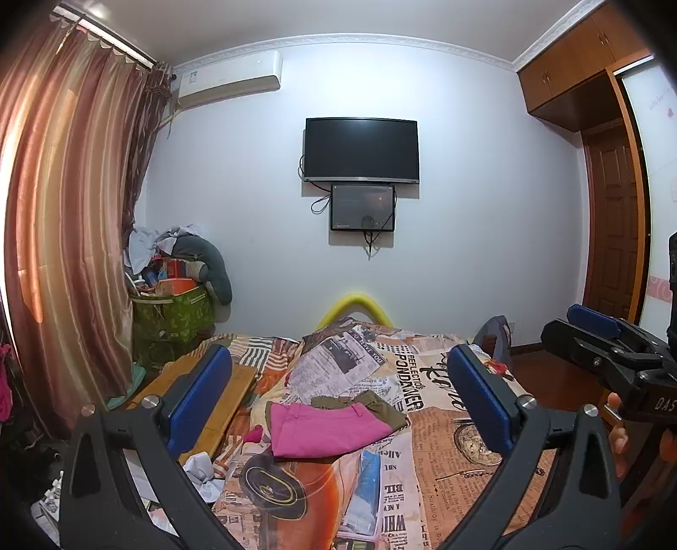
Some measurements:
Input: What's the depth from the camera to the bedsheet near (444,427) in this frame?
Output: Estimated at 1.5 ft.
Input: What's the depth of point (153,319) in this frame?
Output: Estimated at 4.3 ft.
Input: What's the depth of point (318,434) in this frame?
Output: Estimated at 1.6 ft.
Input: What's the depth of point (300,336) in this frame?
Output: Estimated at 5.8 ft.
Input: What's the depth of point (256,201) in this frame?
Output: Estimated at 5.4 ft.
